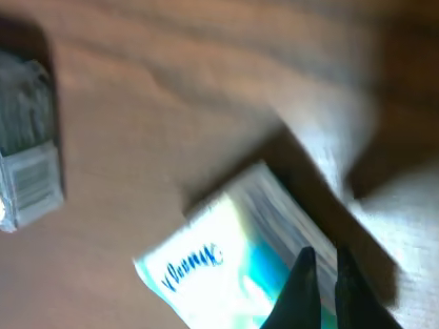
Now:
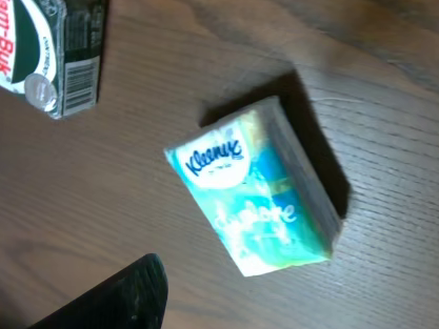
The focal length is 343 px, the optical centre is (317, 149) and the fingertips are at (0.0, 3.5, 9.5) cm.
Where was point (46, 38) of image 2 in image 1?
out of view
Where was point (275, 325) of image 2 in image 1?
out of view
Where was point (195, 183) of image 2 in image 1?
[176, 303]
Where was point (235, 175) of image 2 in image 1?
[222, 287]
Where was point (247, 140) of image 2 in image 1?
[230, 239]
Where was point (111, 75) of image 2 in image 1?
[73, 161]
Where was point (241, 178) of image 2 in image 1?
[231, 290]
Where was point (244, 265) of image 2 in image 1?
out of view
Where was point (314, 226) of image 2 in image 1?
out of view
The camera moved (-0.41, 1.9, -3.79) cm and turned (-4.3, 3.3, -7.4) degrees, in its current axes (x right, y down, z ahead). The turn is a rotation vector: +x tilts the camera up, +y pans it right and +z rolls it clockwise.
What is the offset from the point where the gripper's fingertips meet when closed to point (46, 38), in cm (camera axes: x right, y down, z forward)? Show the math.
Same point in image 1: out of view, so can't triangulate
Depth ≈ 14.5 cm
Right of the camera ≈ -11.6 cm
Down from the camera ≈ -4.8 cm
From the fingertips = (right, down, depth) − fingertips = (-11.6, -4.8, 14.5) − (0.0, 3.5, 9.5) = (-11.6, -8.3, 5.0) cm
Between the fingers? no
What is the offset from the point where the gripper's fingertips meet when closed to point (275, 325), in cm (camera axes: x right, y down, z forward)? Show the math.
Same point in image 1: out of view, so can't triangulate
Depth ≈ 22.1 cm
Right of the camera = (x − centre x) × depth / focal length = (275 − 317) × 22.1 / 343 = -2.7 cm
Down from the camera = (y − centre y) × depth / focal length = (325 − 149) × 22.1 / 343 = 11.3 cm
From the fingertips = (right, down, depth) − fingertips = (-2.7, 11.3, 22.1) − (0.0, 3.5, 9.5) = (-2.7, 7.8, 12.6) cm
Between the fingers? no
